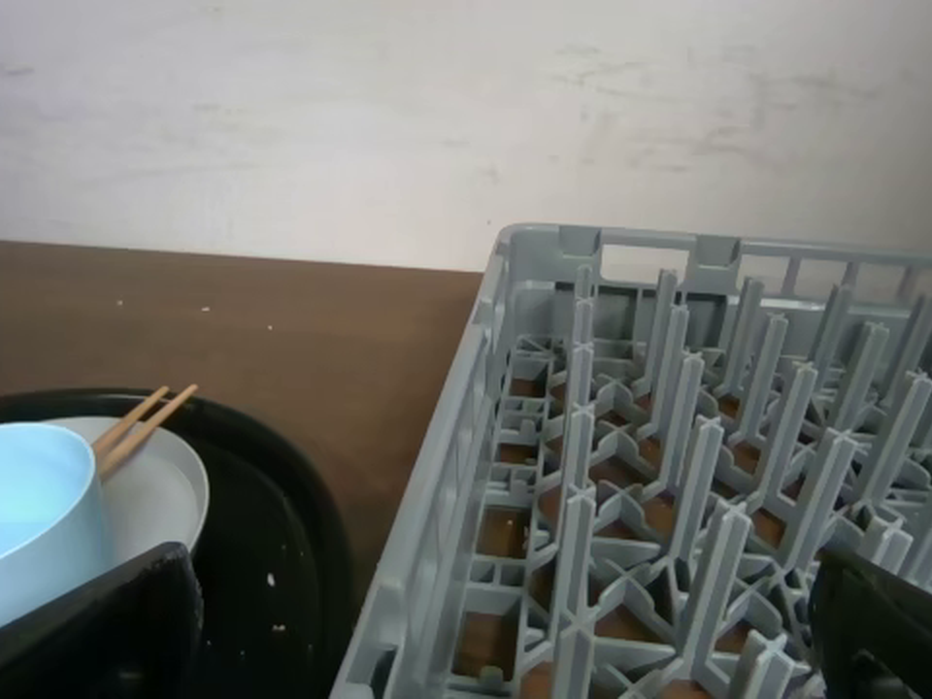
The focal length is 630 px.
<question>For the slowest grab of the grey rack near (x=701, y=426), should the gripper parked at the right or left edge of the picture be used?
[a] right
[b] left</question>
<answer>b</answer>
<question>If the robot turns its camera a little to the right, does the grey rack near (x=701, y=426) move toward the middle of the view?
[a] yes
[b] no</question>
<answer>a</answer>
